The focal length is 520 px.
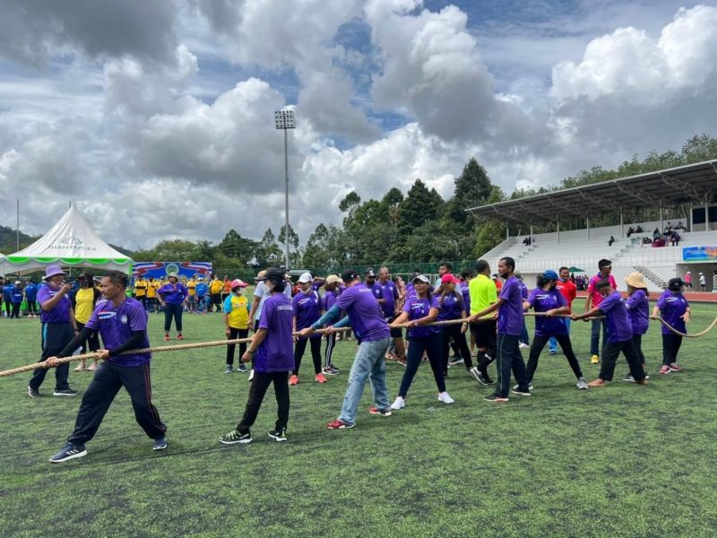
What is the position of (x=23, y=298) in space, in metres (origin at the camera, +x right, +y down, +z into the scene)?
(-14.44, 1.26, 22.38)

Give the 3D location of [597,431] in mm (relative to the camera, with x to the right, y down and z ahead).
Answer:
(2564, 1746, 5566)

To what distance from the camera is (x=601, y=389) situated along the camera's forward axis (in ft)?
24.7

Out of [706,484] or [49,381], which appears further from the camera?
[49,381]

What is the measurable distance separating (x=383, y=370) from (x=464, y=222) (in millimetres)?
69073

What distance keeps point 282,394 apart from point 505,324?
3.11 metres

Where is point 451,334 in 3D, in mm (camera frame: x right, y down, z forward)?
(1680, 1193, 9391)

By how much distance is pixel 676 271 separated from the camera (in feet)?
120

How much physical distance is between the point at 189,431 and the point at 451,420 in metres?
2.97

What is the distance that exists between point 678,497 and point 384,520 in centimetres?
228

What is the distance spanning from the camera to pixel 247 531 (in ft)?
11.4

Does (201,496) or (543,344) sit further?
(543,344)

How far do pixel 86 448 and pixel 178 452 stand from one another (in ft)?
3.15

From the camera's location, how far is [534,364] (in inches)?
298

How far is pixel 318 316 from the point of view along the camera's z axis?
8602 millimetres

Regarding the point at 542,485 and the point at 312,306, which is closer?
the point at 542,485

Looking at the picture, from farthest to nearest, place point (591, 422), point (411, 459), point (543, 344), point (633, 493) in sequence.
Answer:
point (543, 344)
point (591, 422)
point (411, 459)
point (633, 493)

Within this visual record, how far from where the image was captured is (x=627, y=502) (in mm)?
3855

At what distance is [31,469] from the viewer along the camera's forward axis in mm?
4664

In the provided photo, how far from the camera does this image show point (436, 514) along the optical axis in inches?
146

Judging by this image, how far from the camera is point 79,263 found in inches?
910

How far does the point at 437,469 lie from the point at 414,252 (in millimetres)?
54720

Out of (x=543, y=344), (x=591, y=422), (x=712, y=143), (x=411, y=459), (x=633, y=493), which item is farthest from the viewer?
(x=712, y=143)
